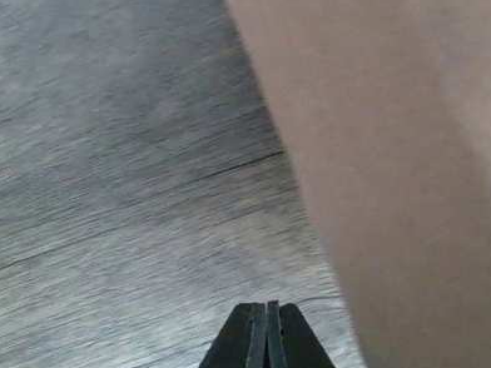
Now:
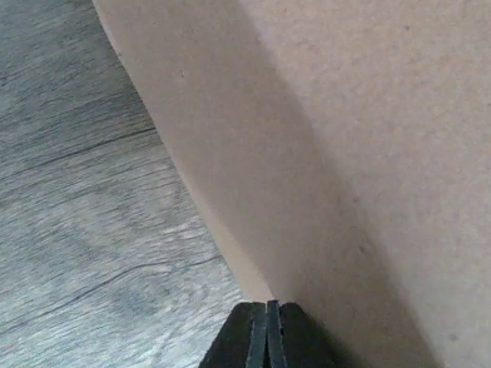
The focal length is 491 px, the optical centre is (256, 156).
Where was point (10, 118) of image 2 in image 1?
[175, 124]
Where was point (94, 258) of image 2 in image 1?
[260, 286]
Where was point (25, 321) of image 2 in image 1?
[184, 349]
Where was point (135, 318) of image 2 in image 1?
hidden
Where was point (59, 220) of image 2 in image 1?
[223, 241]
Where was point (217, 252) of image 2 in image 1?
hidden
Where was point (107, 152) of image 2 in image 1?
[277, 165]
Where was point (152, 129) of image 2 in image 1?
hidden
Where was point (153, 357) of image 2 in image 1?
out of view
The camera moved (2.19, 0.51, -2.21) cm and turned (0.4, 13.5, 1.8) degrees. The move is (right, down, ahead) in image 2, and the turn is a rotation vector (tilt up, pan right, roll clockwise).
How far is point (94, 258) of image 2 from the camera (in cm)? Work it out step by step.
Match in image 1: (260, 286)
Lens distortion: small
With the camera's turn undone = (260, 286) rotated by (-0.4, -13.5, -1.8) degrees = (147, 295)
Disparity in x = 147 - 94 = 53 px
Pixels from centre = 147 - 256 = -109 px
Depth = (focal length * move right - pixels from centre * move ahead) / disparity = (491 * 2.19 - (-109) * (-2.21)) / 53 = (1075.29 - 240.89) / 53 = 834.4 / 53 = 15.7 cm
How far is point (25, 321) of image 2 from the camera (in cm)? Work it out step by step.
Match in image 1: (184, 349)
Lens distortion: small
With the camera's turn undone = (184, 349) rotated by (-0.4, -13.5, -1.8) degrees = (66, 370)
Disparity in y = 370 - 321 = 49 px
Pixels from centre = 370 - 156 = 214 px
Depth = (focal length * move down - pixels from centre * move ahead) / disparity = (491 * 0.51 - 214 * (-2.21)) / 49 = (250.41 - (-472.94)) / 49 = 723.35 / 49 = 14.8 cm
